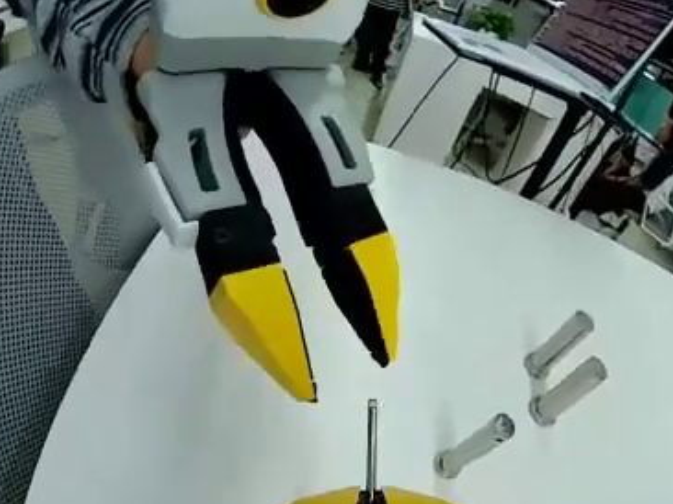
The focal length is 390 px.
Operator: Is pixel [547, 389] or the metal pins @ [473, 446] the nearer one?
Robot: the metal pins @ [473, 446]
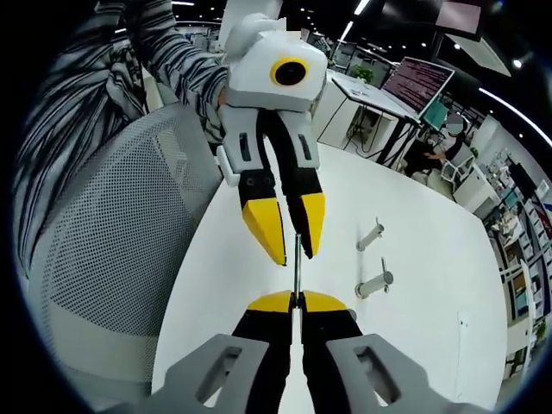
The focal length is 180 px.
Operator: Is pixel [202, 279] or pixel [242, 254] the nearer one?
Robot: pixel [202, 279]
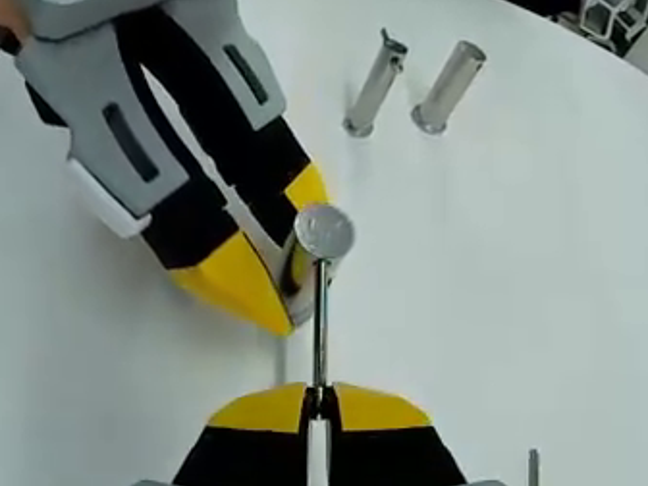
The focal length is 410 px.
Operator: Is pixel [471, 326] or the held pin @ [324, 232] the nearer one?
Robot: the held pin @ [324, 232]
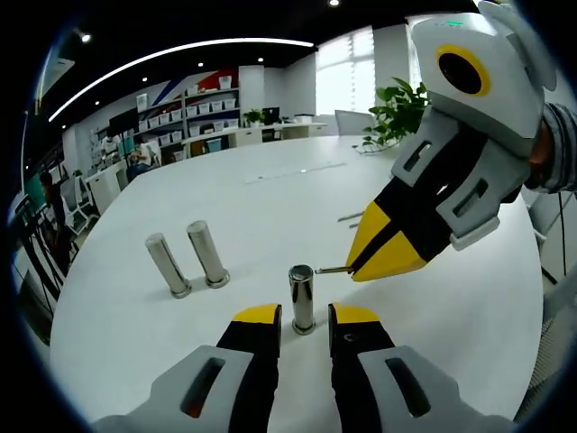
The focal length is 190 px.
Operator: Is pixel [290, 172] or pixel [175, 309] the nearer one?
Robot: pixel [175, 309]
